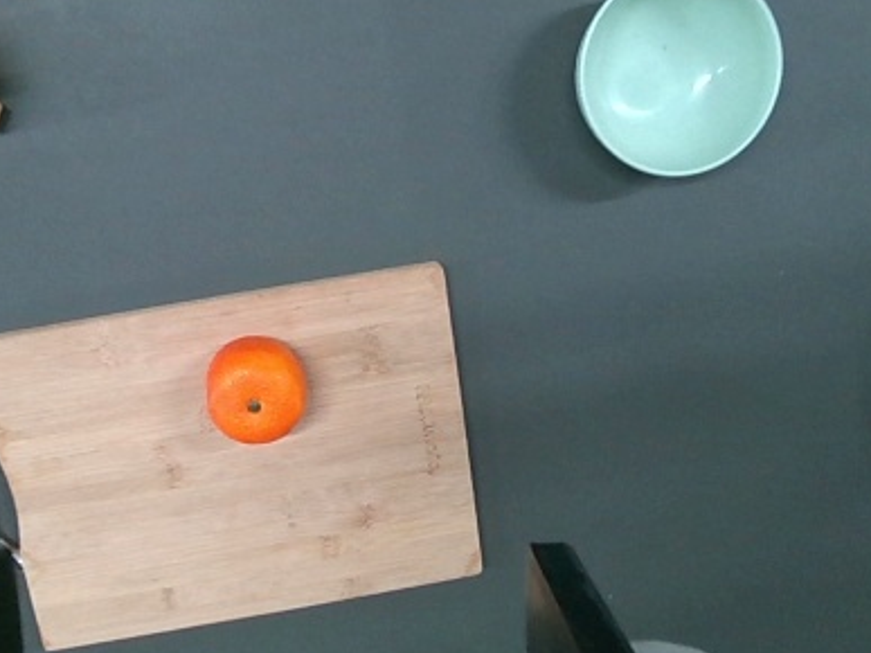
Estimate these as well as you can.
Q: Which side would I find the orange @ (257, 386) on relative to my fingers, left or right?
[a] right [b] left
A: [b] left
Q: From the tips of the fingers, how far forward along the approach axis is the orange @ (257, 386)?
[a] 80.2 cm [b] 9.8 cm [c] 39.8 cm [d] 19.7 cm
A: [c] 39.8 cm
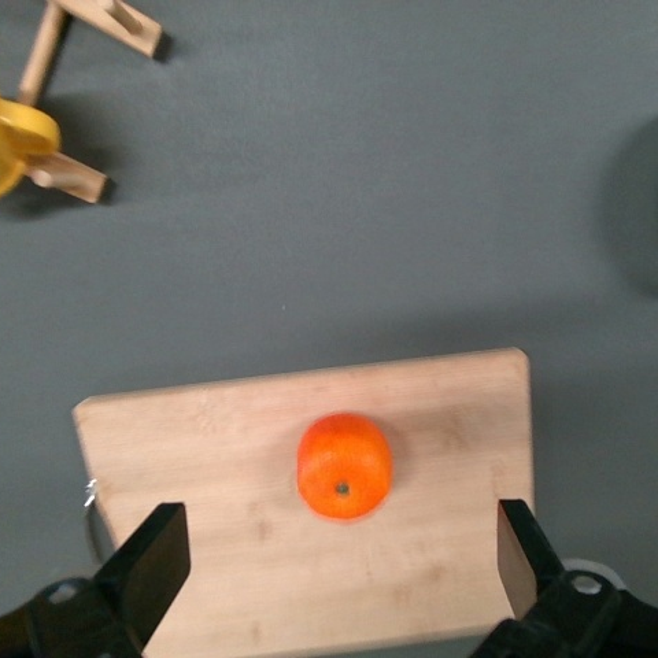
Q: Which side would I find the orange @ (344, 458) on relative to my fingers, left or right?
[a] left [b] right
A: [a] left
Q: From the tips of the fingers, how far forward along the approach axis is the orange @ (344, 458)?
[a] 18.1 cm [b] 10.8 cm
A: [a] 18.1 cm
